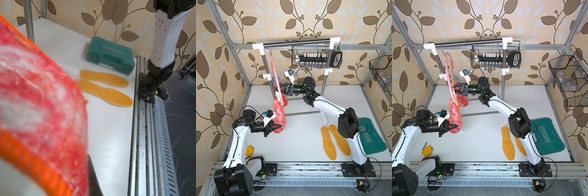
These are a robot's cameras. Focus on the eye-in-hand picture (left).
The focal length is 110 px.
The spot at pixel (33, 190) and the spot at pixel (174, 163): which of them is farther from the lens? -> the spot at pixel (174, 163)
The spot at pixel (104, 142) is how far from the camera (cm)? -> about 33.7 cm
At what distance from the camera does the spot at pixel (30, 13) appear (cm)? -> about 30.5 cm
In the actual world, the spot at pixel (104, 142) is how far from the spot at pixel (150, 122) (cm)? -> about 20.9 cm
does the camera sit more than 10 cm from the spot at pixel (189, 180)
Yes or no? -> yes
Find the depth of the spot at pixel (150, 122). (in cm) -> about 45.0 cm
